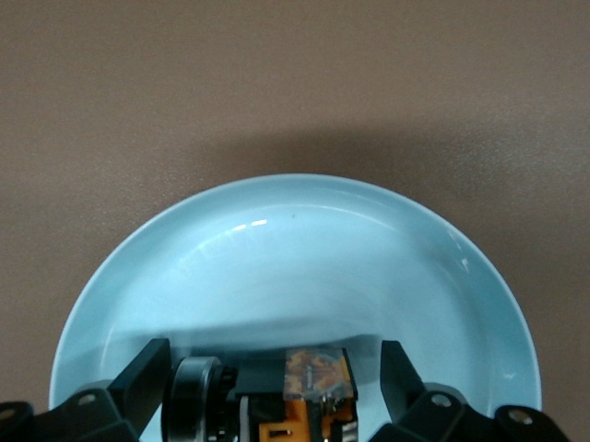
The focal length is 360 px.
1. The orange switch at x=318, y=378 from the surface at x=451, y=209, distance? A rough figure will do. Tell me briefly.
Just about 3 in.
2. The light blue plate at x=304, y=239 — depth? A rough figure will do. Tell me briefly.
Roughly 6 in.
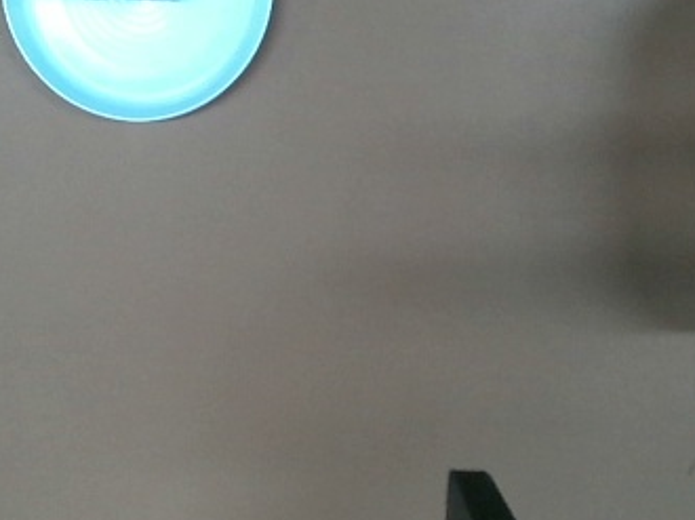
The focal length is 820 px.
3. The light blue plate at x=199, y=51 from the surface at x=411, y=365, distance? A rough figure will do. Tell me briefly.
Just about 11 in.
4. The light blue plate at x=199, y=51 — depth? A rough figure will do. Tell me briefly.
Roughly 22 in.
